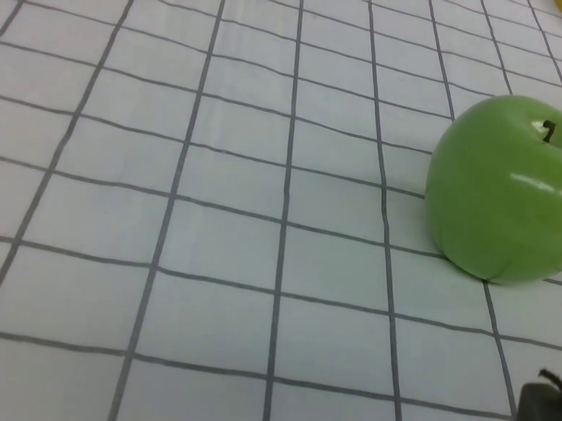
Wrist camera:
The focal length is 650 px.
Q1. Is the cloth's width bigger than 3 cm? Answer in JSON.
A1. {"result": true}

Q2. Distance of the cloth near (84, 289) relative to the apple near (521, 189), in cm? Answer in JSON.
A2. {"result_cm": 16.6}

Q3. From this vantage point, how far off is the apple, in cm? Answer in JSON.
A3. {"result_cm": 25.3}

